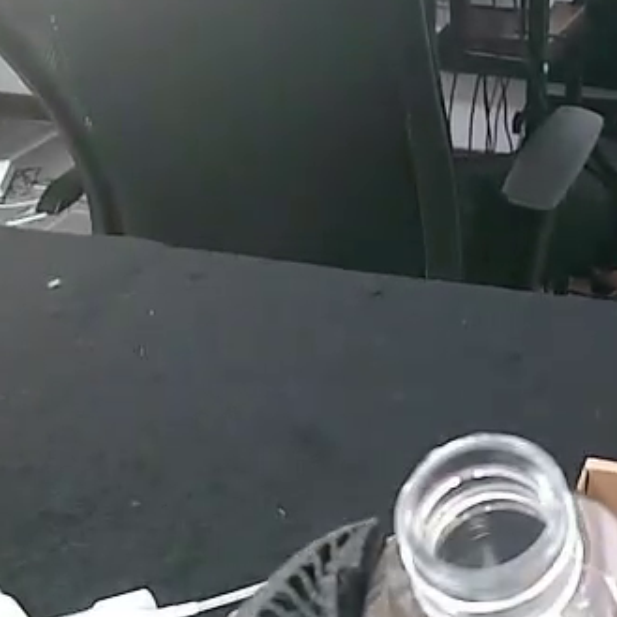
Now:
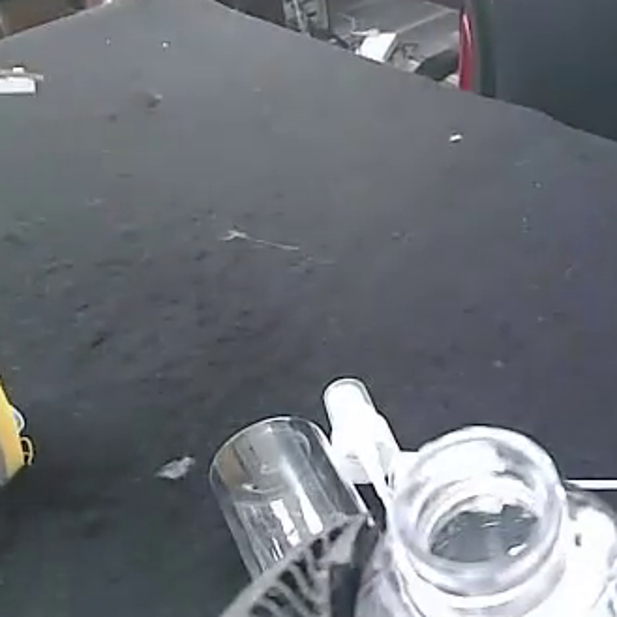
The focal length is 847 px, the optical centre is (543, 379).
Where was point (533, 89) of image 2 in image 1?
[155, 204]
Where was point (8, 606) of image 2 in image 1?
out of view
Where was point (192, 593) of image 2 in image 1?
out of view
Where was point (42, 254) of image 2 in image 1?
out of view
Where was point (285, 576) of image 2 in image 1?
on the gripper
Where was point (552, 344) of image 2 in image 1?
[188, 468]
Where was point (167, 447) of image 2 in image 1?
out of view
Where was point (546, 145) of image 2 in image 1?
[154, 270]
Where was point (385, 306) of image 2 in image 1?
out of view
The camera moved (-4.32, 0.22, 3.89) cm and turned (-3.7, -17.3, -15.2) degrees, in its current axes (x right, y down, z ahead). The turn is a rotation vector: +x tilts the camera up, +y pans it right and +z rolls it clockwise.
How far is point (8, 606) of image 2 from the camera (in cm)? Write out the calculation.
In image 1: out of view, so can't triangulate
Depth by eye: about 27.3 cm
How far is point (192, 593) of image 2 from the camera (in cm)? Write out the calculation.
In image 1: out of view, so can't triangulate
Depth by eye: about 27.6 cm
